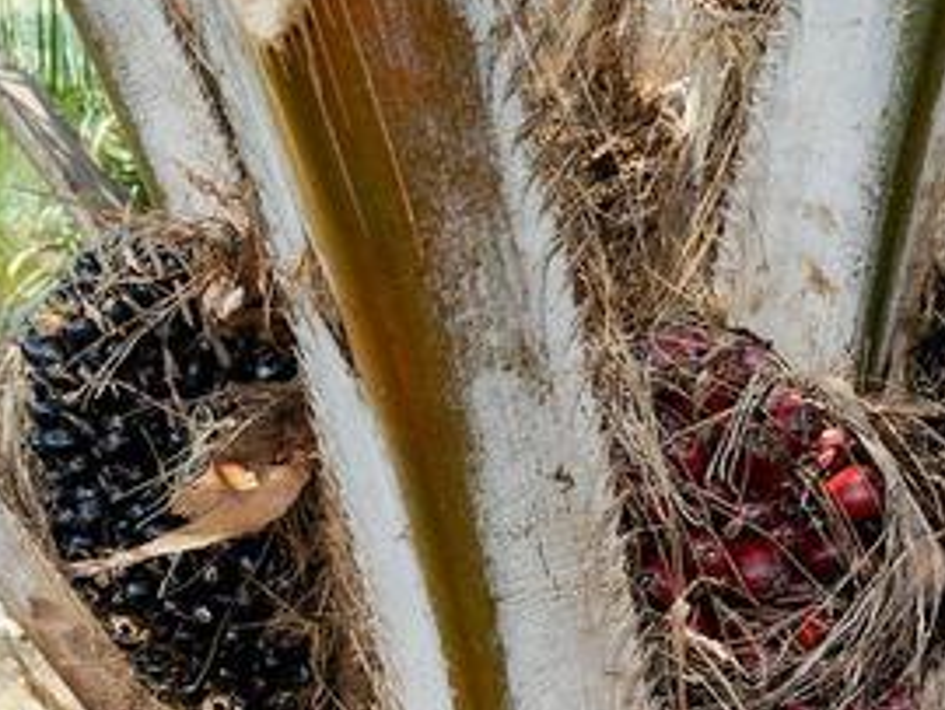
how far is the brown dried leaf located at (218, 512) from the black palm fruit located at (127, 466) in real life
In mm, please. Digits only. 159
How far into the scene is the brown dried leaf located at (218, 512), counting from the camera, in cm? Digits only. 181.0
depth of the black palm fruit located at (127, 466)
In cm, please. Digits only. 194.2
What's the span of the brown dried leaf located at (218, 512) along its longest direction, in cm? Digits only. 18.9
